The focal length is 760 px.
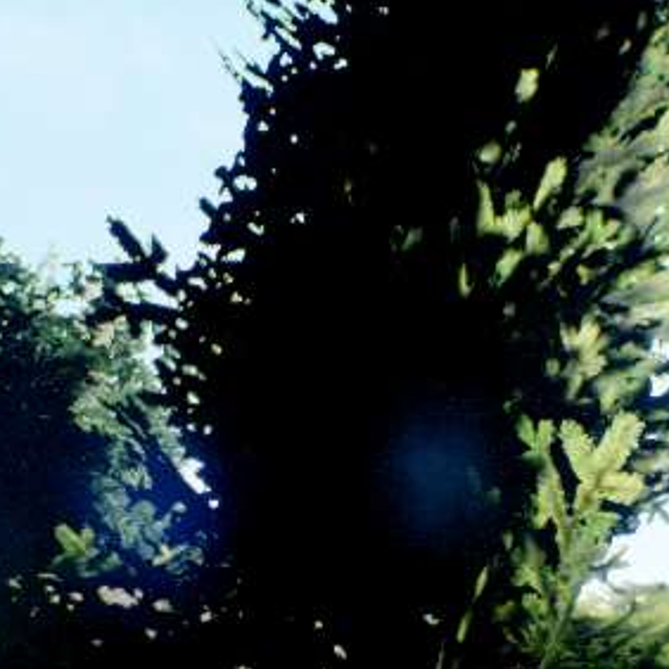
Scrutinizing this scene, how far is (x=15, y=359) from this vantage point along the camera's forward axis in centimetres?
2974

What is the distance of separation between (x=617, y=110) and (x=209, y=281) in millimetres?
4427

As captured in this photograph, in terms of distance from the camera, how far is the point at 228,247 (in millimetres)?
8344

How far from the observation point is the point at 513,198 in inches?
278

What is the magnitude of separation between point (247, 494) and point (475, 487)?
112 inches

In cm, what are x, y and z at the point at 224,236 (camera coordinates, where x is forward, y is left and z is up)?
(835, 118, 97)

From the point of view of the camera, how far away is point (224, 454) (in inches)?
306

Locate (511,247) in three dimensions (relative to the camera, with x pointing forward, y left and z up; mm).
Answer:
(7655, -1676, 764)

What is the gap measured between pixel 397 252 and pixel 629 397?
2.59 meters

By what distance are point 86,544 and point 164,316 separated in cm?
306

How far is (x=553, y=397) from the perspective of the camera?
6136mm

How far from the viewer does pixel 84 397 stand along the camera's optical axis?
34.2 m

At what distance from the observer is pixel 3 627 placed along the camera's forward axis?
433 centimetres

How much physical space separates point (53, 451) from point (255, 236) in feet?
85.6

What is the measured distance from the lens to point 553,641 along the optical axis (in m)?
4.10

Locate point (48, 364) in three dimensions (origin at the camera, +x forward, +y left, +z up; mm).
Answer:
(31162, 11763, -1335)

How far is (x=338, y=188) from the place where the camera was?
6.49m
